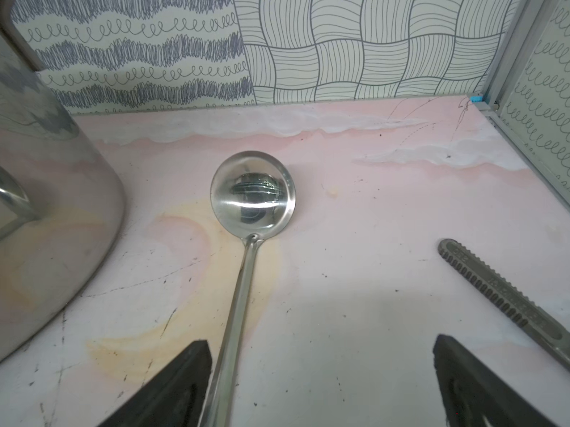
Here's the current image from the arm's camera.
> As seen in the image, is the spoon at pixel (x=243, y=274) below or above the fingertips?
above
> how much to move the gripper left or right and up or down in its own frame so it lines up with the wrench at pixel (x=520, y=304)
right: 13.8 cm, down: 4.0 cm
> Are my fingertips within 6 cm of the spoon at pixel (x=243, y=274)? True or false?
false
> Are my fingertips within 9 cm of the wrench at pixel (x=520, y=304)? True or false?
false
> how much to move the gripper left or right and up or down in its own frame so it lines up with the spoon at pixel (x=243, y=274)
left: 6.2 cm, down: 4.2 cm
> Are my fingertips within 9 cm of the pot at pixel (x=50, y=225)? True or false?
false
